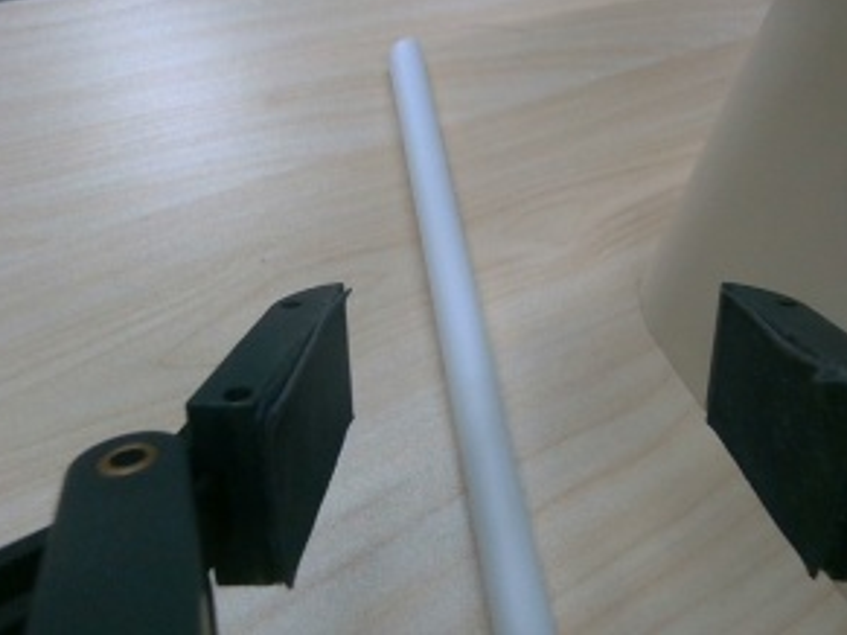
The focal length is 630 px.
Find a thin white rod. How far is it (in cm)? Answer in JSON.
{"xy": [510, 563], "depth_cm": 14.1}
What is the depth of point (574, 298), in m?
0.18
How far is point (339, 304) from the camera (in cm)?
9.5
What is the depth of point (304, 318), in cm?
8.8
